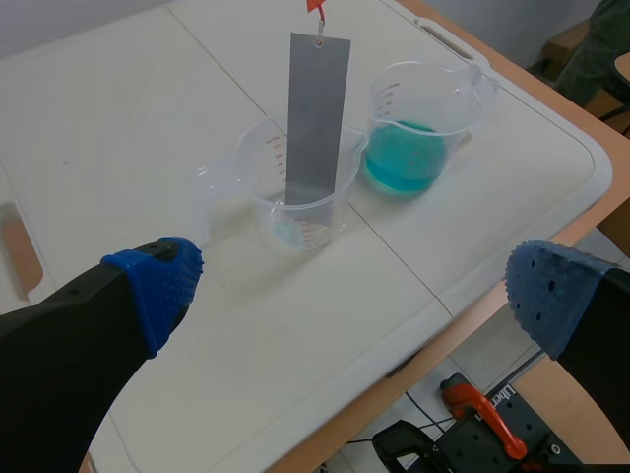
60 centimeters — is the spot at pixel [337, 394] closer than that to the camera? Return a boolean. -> true
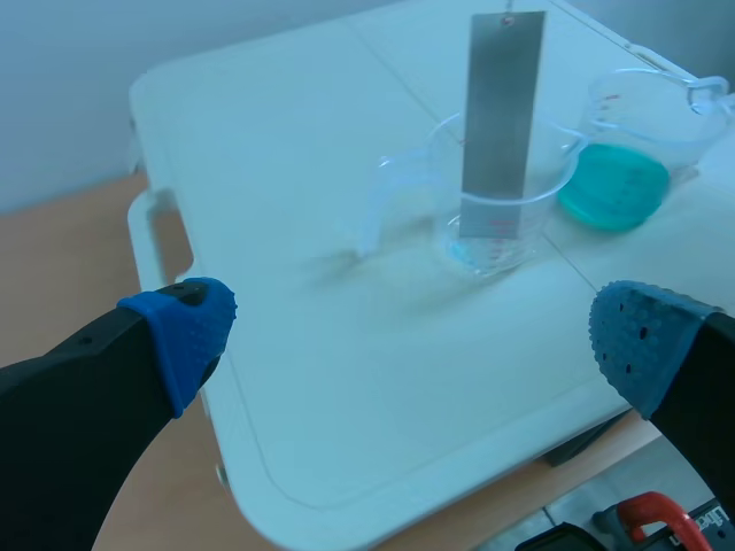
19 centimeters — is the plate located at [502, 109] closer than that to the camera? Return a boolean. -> false
